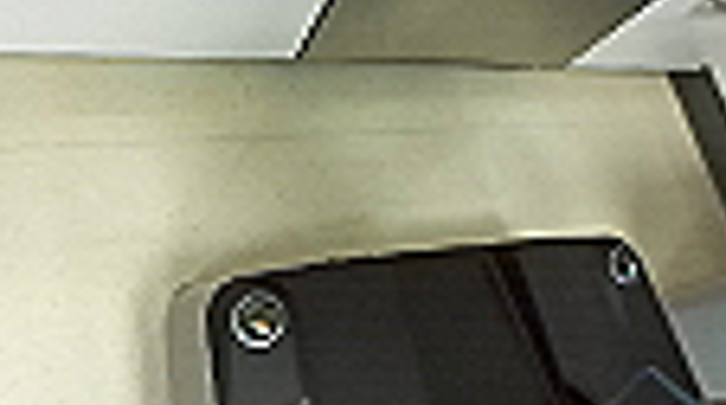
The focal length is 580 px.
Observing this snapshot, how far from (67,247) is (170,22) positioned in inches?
13.77

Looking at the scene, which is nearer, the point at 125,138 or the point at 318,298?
the point at 318,298

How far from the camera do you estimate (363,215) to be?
40.85 inches

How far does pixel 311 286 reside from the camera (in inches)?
25.80

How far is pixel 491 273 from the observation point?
0.808 metres

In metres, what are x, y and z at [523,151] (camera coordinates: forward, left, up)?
(1.250, -0.349, 0.112)

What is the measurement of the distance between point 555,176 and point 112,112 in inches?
34.85

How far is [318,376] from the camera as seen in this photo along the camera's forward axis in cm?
61.7

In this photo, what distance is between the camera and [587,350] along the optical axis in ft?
2.468

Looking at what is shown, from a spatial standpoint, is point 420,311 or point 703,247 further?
point 703,247

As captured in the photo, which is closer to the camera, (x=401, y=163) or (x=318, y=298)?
(x=318, y=298)

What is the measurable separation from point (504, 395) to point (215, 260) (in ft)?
1.540

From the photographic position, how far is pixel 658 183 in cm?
139.6

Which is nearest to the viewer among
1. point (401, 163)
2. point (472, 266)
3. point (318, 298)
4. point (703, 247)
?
point (318, 298)

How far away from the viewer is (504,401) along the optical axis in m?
0.708

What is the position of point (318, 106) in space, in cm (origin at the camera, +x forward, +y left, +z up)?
(107.5, 8.2, 17.9)

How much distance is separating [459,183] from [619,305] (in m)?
0.420

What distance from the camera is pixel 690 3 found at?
109.7 cm

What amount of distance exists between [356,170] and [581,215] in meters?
0.531

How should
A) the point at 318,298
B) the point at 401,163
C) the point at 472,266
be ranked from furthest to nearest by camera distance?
1. the point at 401,163
2. the point at 472,266
3. the point at 318,298

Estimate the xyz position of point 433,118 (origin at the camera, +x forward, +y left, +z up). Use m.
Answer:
(1.177, -0.144, 0.171)

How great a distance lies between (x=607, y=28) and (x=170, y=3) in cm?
81.3

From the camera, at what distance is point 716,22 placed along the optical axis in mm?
1210
